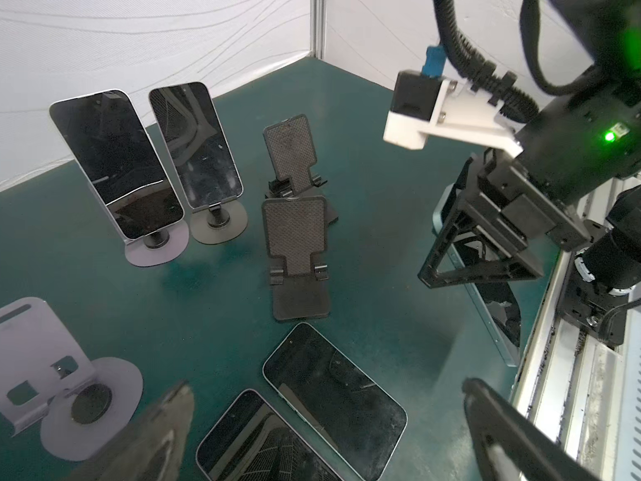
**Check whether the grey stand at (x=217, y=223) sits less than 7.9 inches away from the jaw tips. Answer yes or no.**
No

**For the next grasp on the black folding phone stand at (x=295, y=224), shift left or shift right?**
Left

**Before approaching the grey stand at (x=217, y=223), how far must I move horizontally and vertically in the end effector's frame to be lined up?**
Left: 6.2 inches, down: 3.1 inches

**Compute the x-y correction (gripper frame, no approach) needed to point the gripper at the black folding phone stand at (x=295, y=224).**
Left: 1.2 inches, down: 1.4 inches

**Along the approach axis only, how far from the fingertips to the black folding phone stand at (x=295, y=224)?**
8.4 inches

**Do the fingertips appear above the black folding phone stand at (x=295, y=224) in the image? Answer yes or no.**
No

